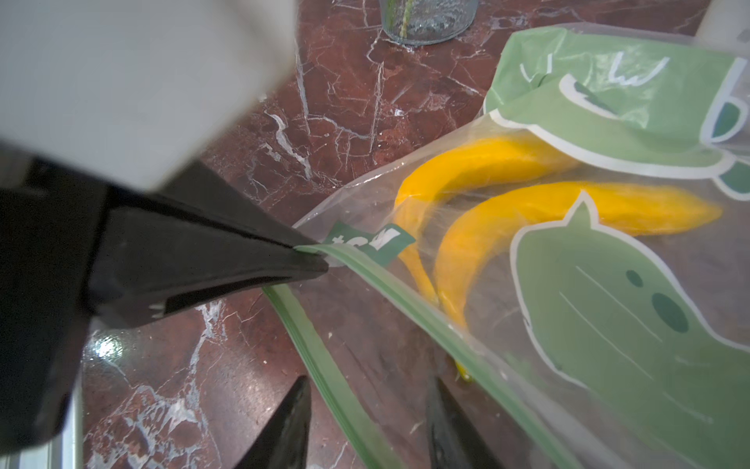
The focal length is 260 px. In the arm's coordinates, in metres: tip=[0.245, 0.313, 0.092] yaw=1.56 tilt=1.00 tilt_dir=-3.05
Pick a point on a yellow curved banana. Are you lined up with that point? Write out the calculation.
Yellow curved banana: at (514, 158)
Where the gripper would land if lowered straight down: (388, 393)
Gap right in the picture ~ 0.094 m
Gap up in the picture ~ 0.128 m
Picture right, in the arm's axes = (cos(yaw), sin(yaw)) = (cos(1.56), sin(1.56)) = (0.011, 1.000)
Picture up, in the arm's axes = (-sin(yaw), cos(yaw)) = (-1.000, 0.011)
Move = gap right * picture right + gap up * picture up = 0.094 * (0.011, 1.000) + 0.128 * (-1.000, 0.011) = (-0.127, 0.095) m
Goal = tip + move = (0.245, 0.313) + (-0.127, 0.095) = (0.118, 0.408) m
Length of the move = sqrt((-0.127)**2 + 0.095**2) = 0.159 m
Lined up (within 0.02 m)? 0.159 >= 0.02, so no
